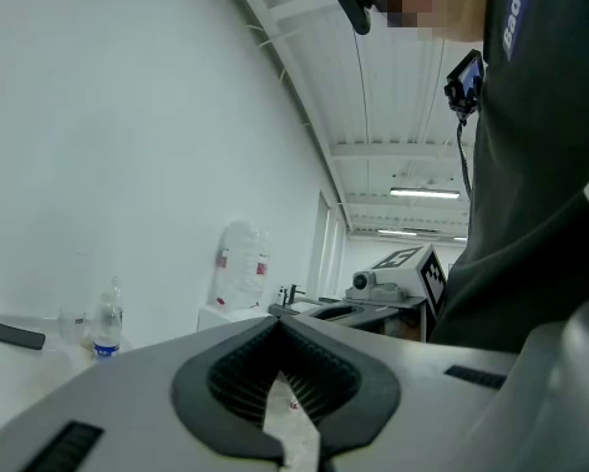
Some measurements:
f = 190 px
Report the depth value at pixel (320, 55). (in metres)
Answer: Roughly 1.290 m.
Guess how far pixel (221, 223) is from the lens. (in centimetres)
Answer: Roughly 98.5 cm.
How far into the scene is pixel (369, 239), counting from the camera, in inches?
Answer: Roughly 210.1 in.
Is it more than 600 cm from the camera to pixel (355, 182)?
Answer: No.
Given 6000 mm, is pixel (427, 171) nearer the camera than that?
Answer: Yes.
